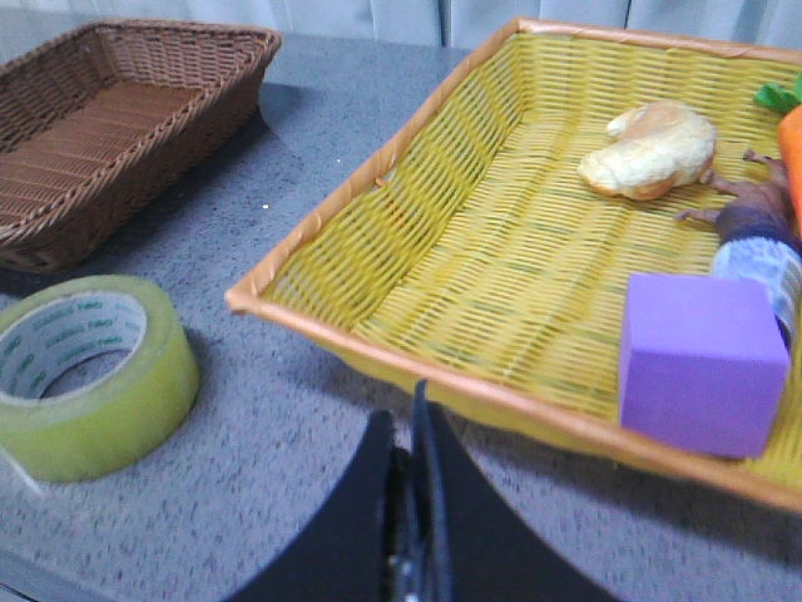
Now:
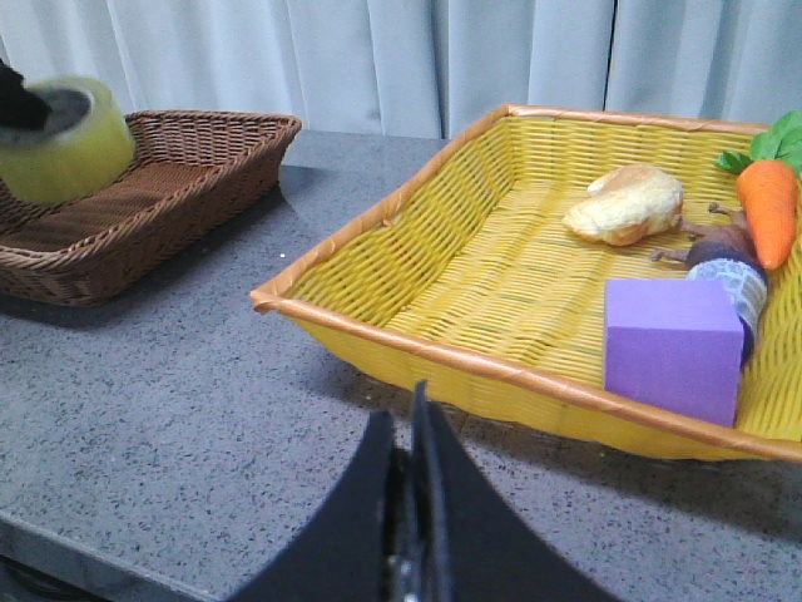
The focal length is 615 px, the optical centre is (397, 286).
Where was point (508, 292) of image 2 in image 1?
[514, 260]
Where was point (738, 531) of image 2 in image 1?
[758, 560]
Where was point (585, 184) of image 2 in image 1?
[604, 118]
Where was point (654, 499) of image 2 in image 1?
[670, 521]
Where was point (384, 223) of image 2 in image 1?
[376, 183]
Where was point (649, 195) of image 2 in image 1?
[679, 146]
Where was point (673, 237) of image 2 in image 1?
[701, 188]
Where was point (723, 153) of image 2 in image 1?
[764, 86]
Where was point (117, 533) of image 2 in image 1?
[97, 557]
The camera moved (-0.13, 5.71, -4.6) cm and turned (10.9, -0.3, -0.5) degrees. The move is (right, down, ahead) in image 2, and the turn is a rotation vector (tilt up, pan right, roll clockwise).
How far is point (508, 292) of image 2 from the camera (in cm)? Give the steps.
In image 1: (514, 260)
Lens distortion: small
Without the rotation = (514, 260) rotated by (-10.9, 0.3, 0.5) degrees = (518, 379)
Parallax in y = 379 - 292 = 87 px
Pixels from centre = 379 - 286 = 93 px
Depth = (focal length * move down - pixels from centre * move ahead) / parallax = (615 * 5.71 - 93 * (-4.6)) / 87 = (3511.65 - (-427.8)) / 87 = 3939.45 / 87 = 45.3 cm
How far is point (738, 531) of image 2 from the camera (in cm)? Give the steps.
In image 1: (758, 560)
Lens distortion: small
Without the rotation = (758, 560) rotated by (-10.9, 0.3, 0.5) degrees = (801, 720)
Parallax in y = 720 - 531 = 189 px
Pixels from centre = 720 - 286 = 434 px
Depth = (focal length * move down - pixels from centre * move ahead) / parallax = (615 * 5.71 - 434 * (-4.6)) / 189 = (3511.65 - (-1996.4)) / 189 = 5508.05 / 189 = 29.1 cm
